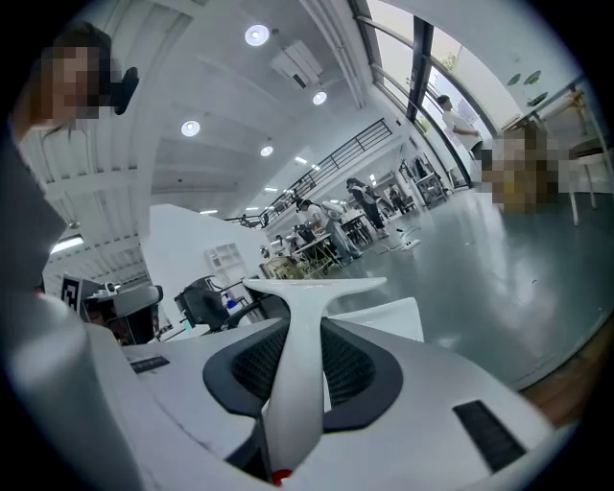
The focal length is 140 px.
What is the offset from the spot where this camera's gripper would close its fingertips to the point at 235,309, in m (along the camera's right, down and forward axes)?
(-0.229, 0.161, 0.311)

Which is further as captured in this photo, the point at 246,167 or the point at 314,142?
the point at 246,167

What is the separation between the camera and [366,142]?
467.1 cm

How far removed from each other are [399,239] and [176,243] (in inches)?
194.84

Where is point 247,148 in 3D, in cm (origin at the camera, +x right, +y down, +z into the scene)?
(-261.0, -409.3, 526.5)

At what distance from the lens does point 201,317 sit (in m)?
2.033

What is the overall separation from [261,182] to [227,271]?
5274 mm

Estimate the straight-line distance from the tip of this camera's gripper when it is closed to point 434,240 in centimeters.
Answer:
199.6

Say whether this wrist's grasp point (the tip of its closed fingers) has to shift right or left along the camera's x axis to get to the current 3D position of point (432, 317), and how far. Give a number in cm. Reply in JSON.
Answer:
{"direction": "right", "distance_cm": 66.3}

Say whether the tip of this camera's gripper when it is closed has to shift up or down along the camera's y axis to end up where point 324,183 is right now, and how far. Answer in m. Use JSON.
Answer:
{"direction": "up", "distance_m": 2.565}

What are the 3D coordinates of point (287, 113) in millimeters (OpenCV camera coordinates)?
(-798, -5041, 4451)

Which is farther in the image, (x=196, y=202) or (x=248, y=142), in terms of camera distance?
(x=196, y=202)

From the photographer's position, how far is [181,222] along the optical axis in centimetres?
321.6

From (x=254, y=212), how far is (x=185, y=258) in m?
5.876

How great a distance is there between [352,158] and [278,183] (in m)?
3.760

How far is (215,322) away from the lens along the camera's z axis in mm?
2065

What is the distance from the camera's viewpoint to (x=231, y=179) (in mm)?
6616

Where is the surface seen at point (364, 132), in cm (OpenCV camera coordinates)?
(217.0, -428.7, 457.3)

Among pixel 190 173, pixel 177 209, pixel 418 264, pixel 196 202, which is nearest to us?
pixel 418 264

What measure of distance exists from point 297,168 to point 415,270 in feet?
21.484

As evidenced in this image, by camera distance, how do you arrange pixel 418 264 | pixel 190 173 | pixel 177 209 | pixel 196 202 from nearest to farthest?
pixel 418 264 → pixel 177 209 → pixel 190 173 → pixel 196 202

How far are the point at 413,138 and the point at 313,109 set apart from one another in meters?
3.961

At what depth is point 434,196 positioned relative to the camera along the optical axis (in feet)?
9.810

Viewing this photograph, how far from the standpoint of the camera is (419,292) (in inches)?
32.16

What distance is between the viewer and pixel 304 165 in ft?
20.113

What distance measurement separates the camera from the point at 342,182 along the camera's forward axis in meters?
5.609

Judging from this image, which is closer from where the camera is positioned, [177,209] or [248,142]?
[177,209]
